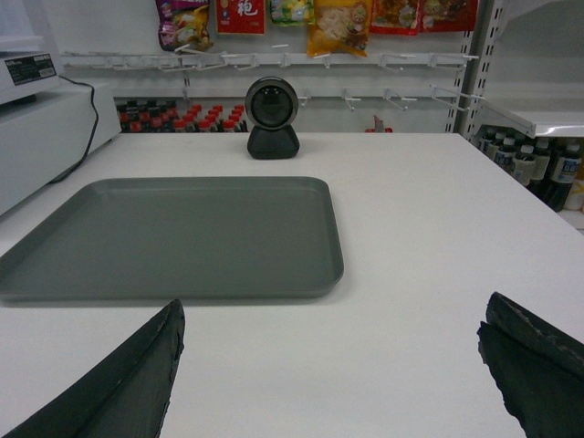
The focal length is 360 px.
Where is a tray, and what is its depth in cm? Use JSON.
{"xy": [234, 236], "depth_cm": 43.1}
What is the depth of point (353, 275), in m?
0.370
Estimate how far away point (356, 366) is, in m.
0.275
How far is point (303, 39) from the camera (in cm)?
112.9
